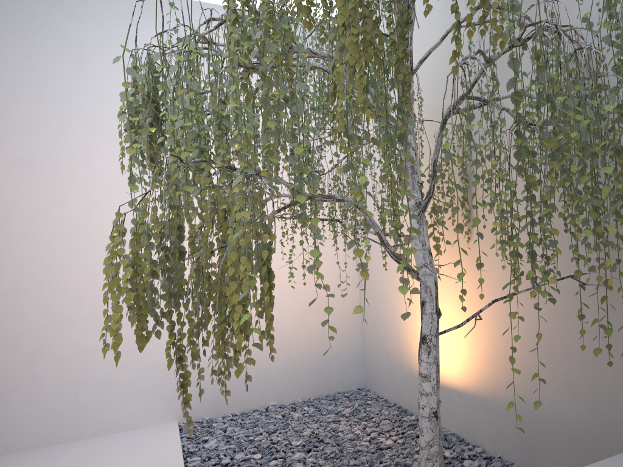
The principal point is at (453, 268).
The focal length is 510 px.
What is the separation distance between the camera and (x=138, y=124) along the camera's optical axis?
2.10 metres

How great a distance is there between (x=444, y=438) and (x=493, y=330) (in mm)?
843

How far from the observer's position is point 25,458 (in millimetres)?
3251

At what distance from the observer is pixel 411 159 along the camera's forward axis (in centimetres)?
156

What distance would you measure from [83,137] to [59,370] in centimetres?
162

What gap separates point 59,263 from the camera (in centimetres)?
350

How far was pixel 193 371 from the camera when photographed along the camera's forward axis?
3.90m

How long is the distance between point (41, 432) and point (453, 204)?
125 inches

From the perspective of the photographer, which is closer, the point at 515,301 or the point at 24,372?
the point at 515,301

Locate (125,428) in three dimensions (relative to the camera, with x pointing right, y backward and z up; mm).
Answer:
(-2352, -3682, -1159)

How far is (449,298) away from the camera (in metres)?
3.16

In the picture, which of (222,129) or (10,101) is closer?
(222,129)

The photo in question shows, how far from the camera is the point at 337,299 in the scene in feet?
14.7

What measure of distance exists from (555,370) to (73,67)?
12.6 feet

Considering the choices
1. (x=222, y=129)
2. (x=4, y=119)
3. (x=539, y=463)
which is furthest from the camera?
(x=4, y=119)

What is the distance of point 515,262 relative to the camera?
166cm

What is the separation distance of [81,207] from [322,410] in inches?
88.5

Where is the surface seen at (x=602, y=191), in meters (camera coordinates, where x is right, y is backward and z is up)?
(0.35, -1.21, 0.18)

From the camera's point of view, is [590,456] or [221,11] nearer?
[590,456]

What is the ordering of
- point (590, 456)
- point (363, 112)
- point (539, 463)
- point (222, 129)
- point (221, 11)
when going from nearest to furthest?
point (363, 112) < point (222, 129) < point (590, 456) < point (539, 463) < point (221, 11)

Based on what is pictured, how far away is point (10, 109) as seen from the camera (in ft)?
11.1

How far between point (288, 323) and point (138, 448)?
1.36 meters

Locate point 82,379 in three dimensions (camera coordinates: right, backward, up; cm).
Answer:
(-258, -356, -77)
